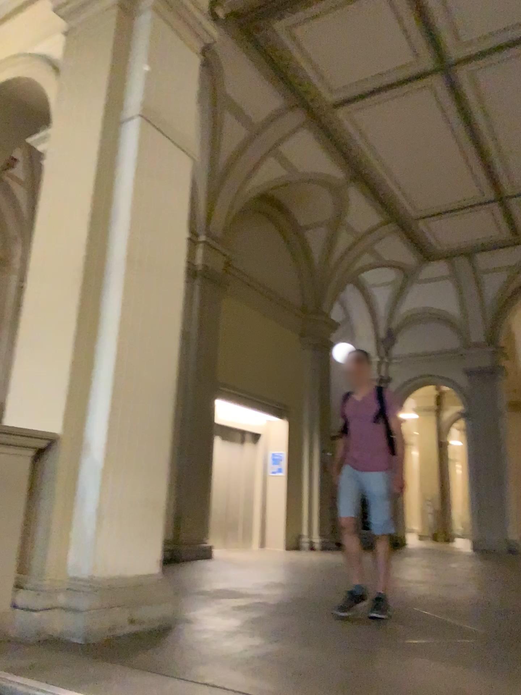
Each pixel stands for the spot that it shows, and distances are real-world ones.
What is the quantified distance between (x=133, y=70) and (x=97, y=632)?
11.3 ft

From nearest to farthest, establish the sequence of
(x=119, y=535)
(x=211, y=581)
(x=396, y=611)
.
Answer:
(x=119, y=535) < (x=396, y=611) < (x=211, y=581)

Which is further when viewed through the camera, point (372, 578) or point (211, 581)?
point (211, 581)

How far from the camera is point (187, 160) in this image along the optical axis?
13.8ft

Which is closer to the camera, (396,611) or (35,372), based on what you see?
(35,372)

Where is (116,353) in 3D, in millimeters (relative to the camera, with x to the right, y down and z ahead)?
(-864, 44, 3459)

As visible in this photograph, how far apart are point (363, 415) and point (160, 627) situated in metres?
2.03

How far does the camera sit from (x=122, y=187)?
3.69 metres

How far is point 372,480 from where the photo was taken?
413 cm

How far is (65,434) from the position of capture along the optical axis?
323 cm

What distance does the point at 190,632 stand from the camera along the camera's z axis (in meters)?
3.08

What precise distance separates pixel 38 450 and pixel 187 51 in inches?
121

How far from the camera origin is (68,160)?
3850 mm

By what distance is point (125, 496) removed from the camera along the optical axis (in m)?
3.32

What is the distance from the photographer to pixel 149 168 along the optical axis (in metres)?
3.83

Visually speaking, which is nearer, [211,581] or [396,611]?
[396,611]

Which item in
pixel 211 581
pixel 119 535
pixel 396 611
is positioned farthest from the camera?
pixel 211 581

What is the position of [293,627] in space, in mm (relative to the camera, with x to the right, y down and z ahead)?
(180, 1611, 3322)

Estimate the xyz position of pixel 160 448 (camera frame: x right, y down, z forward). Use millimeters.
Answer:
(-614, 619, 3508)

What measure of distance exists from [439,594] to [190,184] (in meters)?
3.82

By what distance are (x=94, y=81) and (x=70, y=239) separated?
1.17 meters

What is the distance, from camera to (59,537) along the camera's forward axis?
307 cm

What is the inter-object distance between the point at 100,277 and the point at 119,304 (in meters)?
0.21
